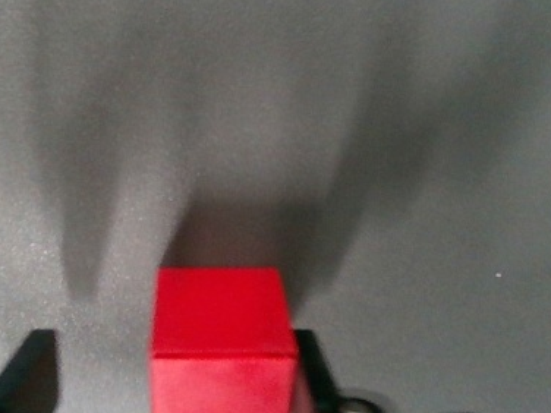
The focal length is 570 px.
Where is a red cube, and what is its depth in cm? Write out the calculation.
Location: (224, 350)
Edge pixels: (150, 361), (295, 361)
Size in the image = 295 - 150 = 145 px
Physical size ≈ 3.4 cm
Depth = focal length · physical size / size in the image = 570 · 3.4 / 145 = 13.4 cm
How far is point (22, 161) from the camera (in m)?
0.15
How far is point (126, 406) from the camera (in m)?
0.19
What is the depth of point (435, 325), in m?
0.18
